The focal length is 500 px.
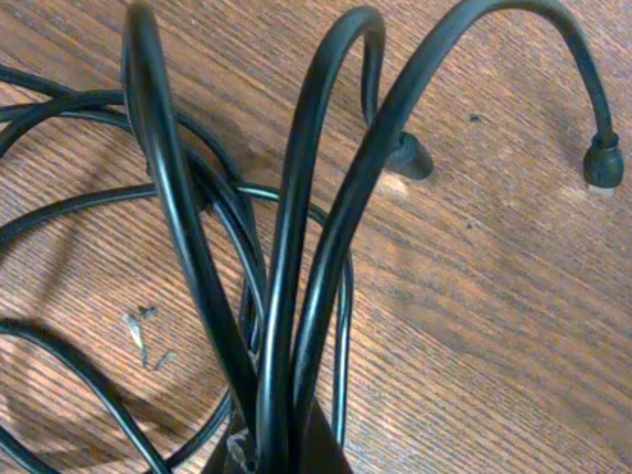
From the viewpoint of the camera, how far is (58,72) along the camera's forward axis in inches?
5.05

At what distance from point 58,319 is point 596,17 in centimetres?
19.4

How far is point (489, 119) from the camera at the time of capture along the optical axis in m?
0.159

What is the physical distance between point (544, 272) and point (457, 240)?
0.032 m

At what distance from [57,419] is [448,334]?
112 millimetres

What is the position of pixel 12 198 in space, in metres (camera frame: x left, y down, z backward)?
(0.079, -0.010, -0.124)

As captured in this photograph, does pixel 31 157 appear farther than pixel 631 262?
No

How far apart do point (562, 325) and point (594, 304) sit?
0.014m

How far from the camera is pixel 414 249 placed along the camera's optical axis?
0.493ft

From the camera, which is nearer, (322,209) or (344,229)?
(344,229)

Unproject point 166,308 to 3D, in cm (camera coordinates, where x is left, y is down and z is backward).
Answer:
(4.1, 1.9, -13.2)

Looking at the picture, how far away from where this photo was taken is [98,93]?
0.128 m

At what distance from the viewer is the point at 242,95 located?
0.460 feet

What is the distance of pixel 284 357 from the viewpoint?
0.202 feet

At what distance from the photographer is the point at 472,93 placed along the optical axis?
0.158 metres

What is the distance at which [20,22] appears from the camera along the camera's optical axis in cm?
12.6

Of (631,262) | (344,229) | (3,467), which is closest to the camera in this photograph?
(344,229)

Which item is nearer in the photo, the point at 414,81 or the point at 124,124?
the point at 414,81

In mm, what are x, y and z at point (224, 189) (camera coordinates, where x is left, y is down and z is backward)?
(25, -13, -132)

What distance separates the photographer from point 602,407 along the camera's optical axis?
0.163 metres

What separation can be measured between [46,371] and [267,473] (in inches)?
3.47

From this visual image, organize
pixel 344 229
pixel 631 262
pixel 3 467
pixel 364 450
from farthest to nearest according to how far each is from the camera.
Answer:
pixel 631 262 > pixel 364 450 > pixel 3 467 > pixel 344 229

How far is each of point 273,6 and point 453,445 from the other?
0.141 m
